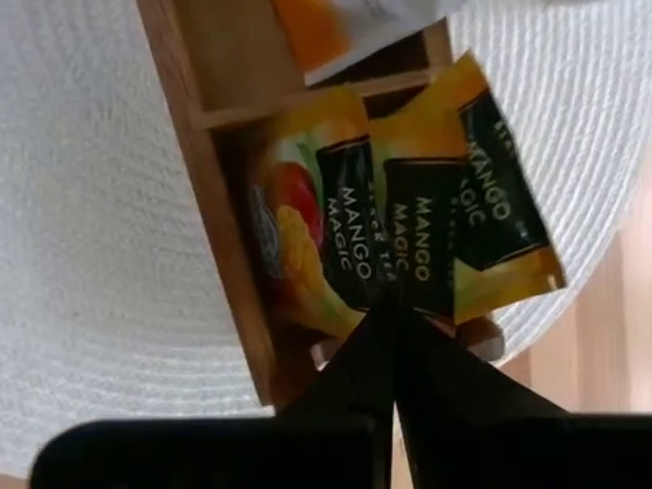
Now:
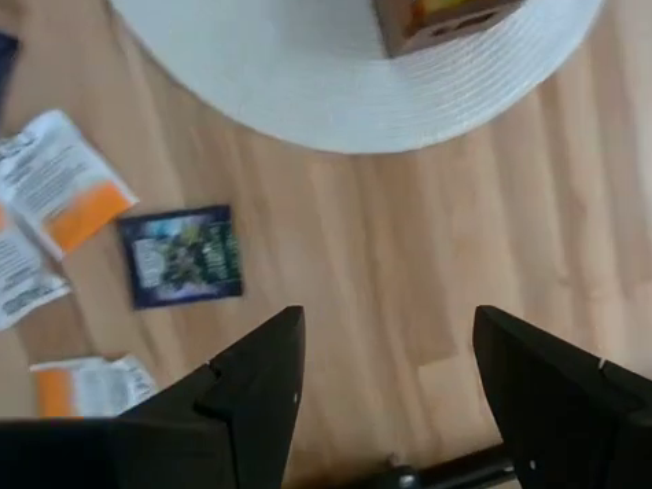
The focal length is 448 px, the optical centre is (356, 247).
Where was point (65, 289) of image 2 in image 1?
out of view
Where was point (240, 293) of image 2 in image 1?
out of view
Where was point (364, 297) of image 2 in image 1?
out of view
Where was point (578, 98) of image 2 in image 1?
[559, 383]
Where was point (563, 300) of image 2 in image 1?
out of view
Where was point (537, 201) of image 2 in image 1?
out of view
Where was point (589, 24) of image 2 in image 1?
[584, 284]
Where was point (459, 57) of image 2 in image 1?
hidden
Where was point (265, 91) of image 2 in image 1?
[31, 412]
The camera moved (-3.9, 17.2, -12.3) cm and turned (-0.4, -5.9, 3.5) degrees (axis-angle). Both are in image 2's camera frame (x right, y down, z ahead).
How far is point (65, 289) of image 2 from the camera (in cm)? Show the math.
Same point in image 1: out of view, so can't triangulate
Estimated depth ≈ 30.4 cm
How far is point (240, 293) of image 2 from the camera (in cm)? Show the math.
Same point in image 1: out of view, so can't triangulate
Estimated depth ≈ 32.3 cm
